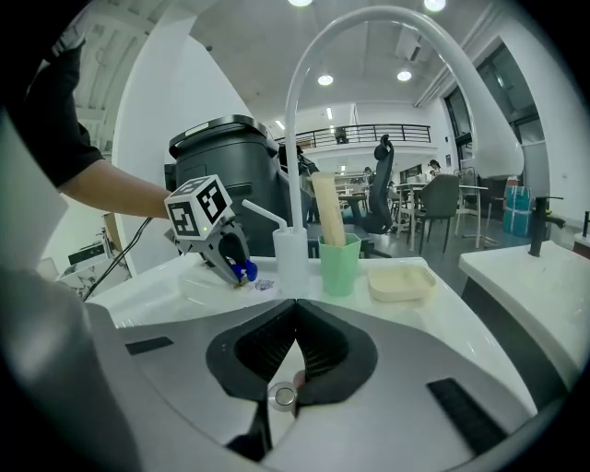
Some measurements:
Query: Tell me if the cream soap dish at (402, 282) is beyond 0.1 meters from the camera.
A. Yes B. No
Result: A
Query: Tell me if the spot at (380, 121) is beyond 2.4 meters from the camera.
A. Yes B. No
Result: A
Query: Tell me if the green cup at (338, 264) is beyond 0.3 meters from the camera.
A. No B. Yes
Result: A
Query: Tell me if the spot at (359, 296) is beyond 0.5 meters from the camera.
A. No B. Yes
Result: A
